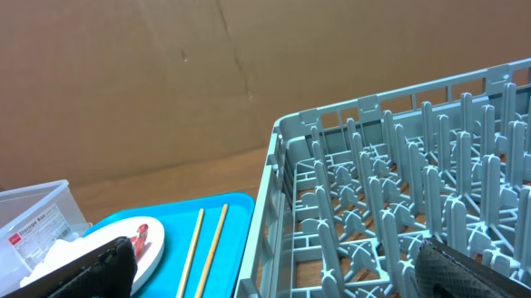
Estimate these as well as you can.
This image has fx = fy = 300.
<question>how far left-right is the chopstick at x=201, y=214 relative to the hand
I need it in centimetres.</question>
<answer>11.6 centimetres to the left to line up with the chopstick at x=201, y=214.</answer>
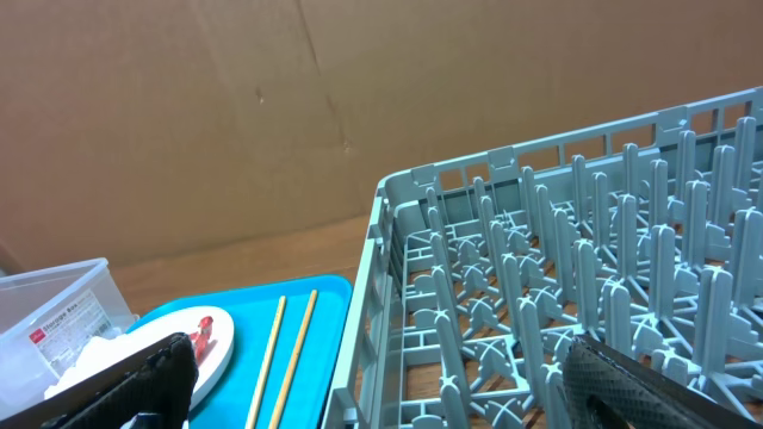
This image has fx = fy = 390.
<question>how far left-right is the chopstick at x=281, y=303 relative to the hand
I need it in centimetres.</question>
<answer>11.7 centimetres to the left to line up with the chopstick at x=281, y=303.</answer>
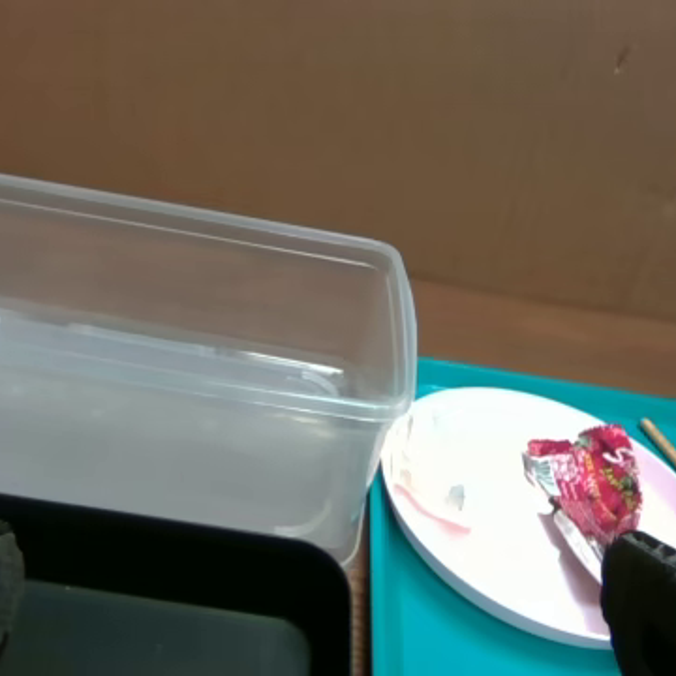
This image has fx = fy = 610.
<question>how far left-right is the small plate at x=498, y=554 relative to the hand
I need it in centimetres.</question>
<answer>9.4 centimetres to the right to line up with the small plate at x=498, y=554.</answer>
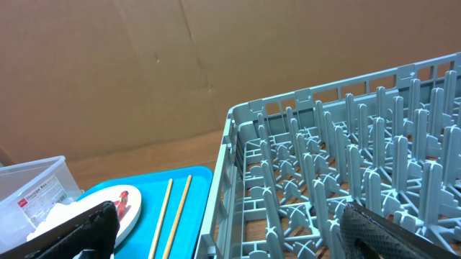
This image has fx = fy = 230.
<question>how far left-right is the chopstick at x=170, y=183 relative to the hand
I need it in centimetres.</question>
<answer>11.7 centimetres to the left to line up with the chopstick at x=170, y=183.</answer>
